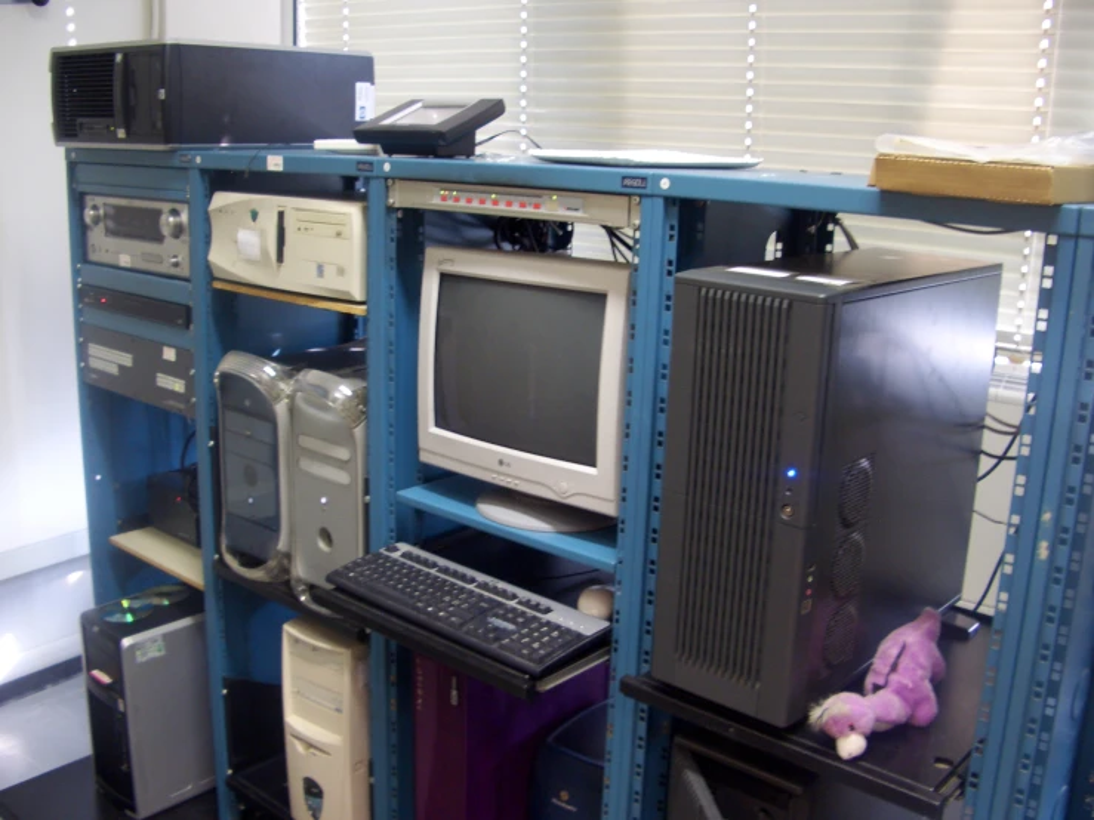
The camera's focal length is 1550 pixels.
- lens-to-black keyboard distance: 2.18 metres
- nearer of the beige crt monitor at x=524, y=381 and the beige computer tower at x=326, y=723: The beige crt monitor
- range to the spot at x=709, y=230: 2.06 metres
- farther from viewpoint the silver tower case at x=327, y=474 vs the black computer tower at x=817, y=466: The silver tower case
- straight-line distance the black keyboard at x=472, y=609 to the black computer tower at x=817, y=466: 0.60 metres
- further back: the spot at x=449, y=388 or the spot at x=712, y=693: The spot at x=449, y=388
